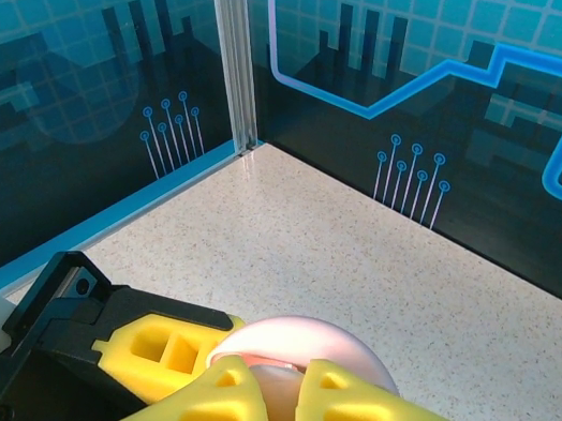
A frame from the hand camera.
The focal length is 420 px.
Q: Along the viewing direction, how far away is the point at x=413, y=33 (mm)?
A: Roughly 546 millimeters from the viewpoint.
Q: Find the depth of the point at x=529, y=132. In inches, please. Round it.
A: Depth: 20 inches.
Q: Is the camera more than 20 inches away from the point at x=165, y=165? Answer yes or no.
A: yes
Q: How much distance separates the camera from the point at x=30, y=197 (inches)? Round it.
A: The depth is 25 inches.
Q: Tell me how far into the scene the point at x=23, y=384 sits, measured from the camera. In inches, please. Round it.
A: Somewhere near 4 inches.
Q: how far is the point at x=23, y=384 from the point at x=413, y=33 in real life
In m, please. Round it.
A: Roughly 0.57 meters in a straight line.
